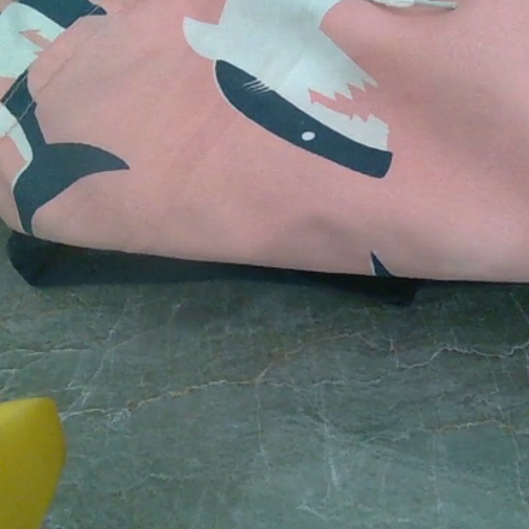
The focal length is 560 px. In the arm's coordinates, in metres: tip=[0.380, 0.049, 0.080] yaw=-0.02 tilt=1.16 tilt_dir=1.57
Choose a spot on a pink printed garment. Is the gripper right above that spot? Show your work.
Pink printed garment: at (181, 85)
Where the gripper would land: (351, 508)
Gap right in the image: about -0.047 m
Gap up in the image: about 0.107 m
Image right, in the arm's axes = (cos(yaw), sin(yaw)) = (cos(-0.02), sin(-0.02)) = (1.000, -0.020)
Image up, in the arm's axes = (-sin(yaw), cos(yaw)) = (0.020, 1.000)
Move = gap right * image right + gap up * image up = -0.047 * (1.000, -0.020) + 0.107 * (0.020, 1.000) = (-0.045, 0.108) m
New position = tip + move = (0.380, 0.049) + (-0.045, 0.108) = (0.335, 0.157) m
Distance to move = sqrt((-0.045)^2 + 0.108^2) = 0.117 m
Lined up (within 0.02 m)? 0.117 >= 0.02, so no
